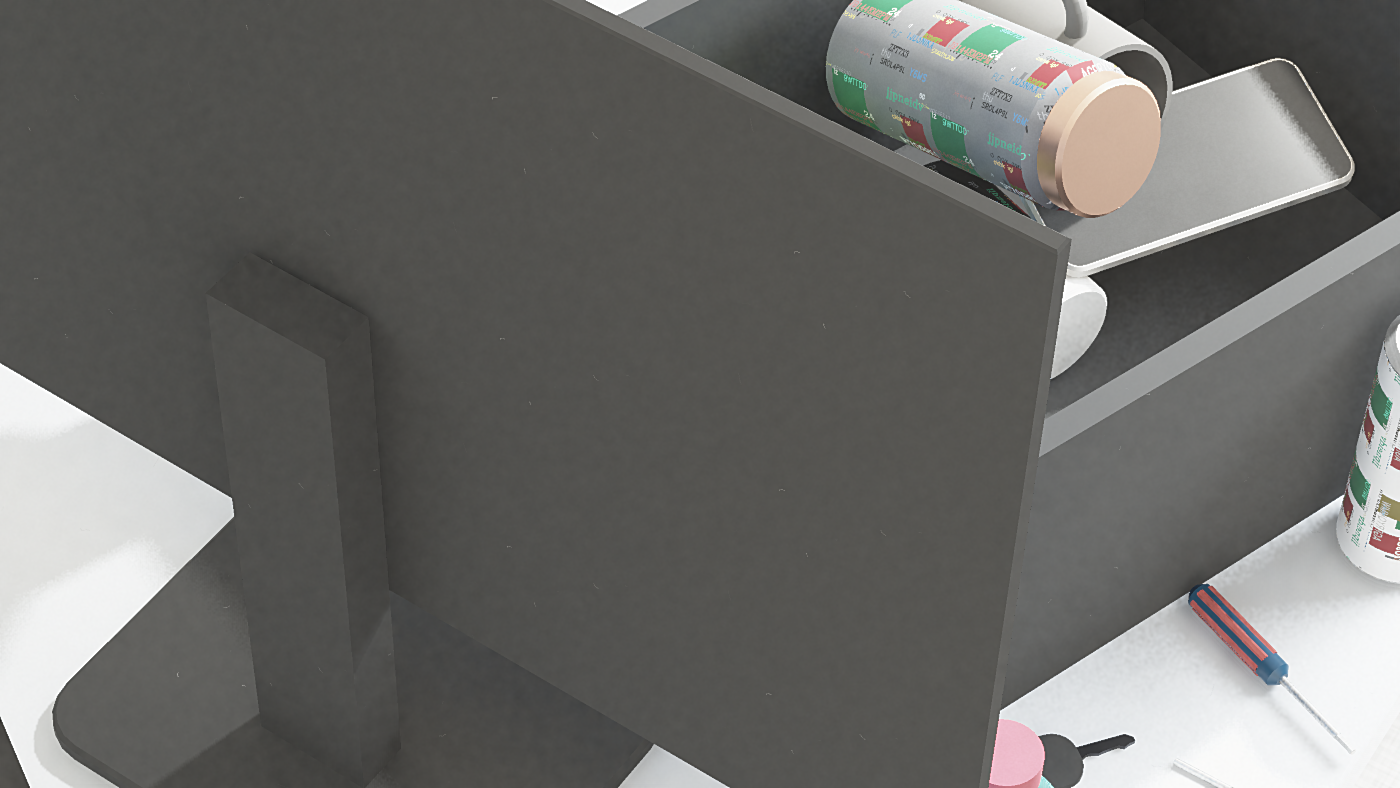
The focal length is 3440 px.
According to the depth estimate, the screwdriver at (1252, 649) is 148 centimeters from the camera.
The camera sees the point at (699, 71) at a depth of 104 centimeters.
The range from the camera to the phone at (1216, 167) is 158 centimeters.
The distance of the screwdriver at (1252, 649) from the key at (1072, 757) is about 10 centimeters.
